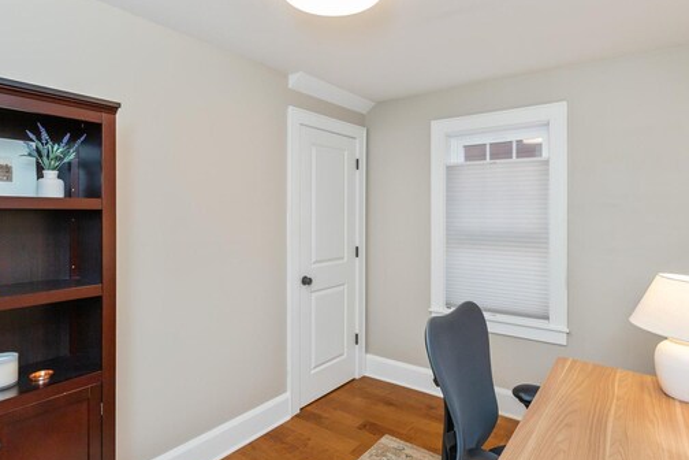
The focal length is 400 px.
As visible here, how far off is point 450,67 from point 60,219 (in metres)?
2.39

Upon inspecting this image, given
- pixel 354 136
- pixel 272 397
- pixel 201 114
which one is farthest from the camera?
pixel 354 136

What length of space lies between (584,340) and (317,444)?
1.84m

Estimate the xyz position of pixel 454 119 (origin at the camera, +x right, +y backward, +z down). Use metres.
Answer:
(0.84, -3.08, -0.85)

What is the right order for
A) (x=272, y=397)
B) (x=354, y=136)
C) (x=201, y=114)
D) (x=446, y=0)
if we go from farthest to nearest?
(x=354, y=136)
(x=272, y=397)
(x=201, y=114)
(x=446, y=0)

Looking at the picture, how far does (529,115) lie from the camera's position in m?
2.77

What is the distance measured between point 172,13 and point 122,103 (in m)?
0.51

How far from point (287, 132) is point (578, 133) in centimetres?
194

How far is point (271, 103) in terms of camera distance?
8.85ft

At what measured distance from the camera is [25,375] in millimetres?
1525

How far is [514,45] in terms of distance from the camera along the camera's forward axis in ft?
7.63

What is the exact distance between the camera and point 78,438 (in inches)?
59.2

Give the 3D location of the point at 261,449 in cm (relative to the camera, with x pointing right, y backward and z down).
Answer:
(-51, -249, 134)

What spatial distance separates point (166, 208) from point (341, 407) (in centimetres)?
194

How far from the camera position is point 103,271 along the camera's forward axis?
1568 millimetres

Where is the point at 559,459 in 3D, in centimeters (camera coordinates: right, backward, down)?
(62, -119, 66)

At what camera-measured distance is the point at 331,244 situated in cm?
322

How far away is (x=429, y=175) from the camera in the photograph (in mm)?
3228

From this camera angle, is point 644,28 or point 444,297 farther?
point 444,297

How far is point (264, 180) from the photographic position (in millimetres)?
2669

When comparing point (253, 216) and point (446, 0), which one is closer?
point (446, 0)

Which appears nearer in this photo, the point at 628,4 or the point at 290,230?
the point at 628,4

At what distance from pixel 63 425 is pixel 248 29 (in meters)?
1.95
